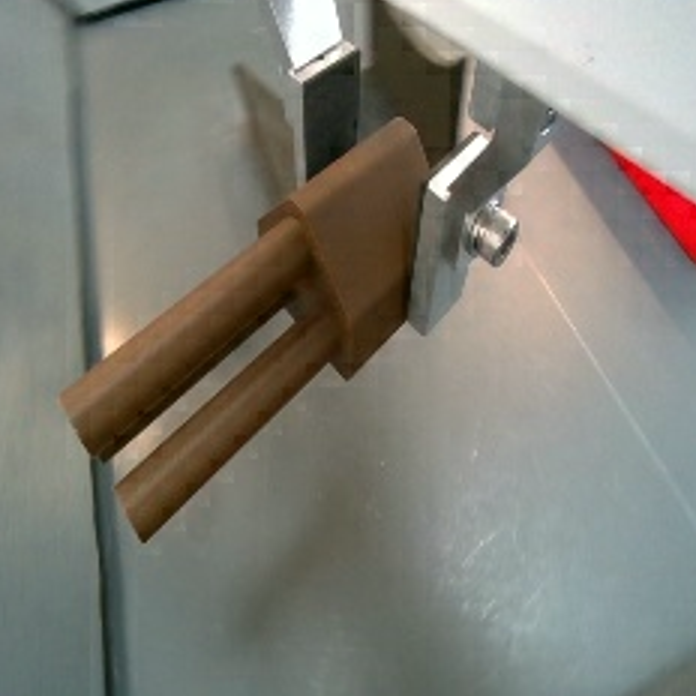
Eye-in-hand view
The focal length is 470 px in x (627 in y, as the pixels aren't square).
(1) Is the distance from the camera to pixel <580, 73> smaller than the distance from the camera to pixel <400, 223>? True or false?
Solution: true
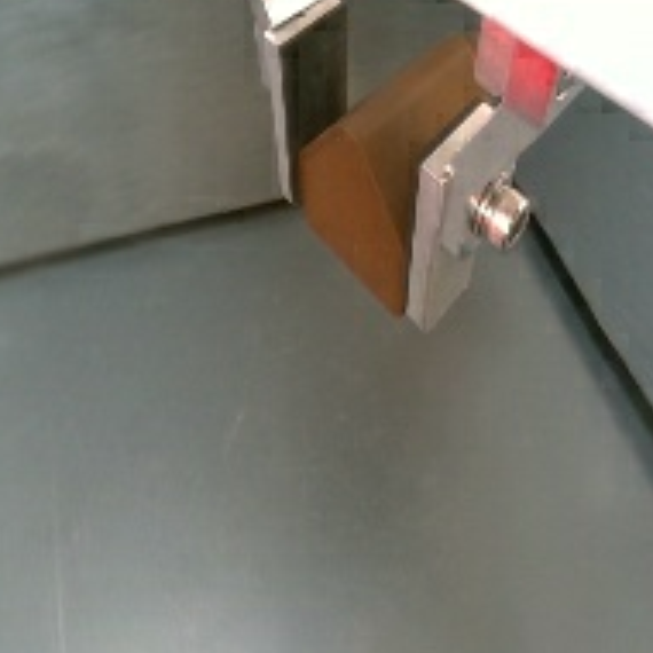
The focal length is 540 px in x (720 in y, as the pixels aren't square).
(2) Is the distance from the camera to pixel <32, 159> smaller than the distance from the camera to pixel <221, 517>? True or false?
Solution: false
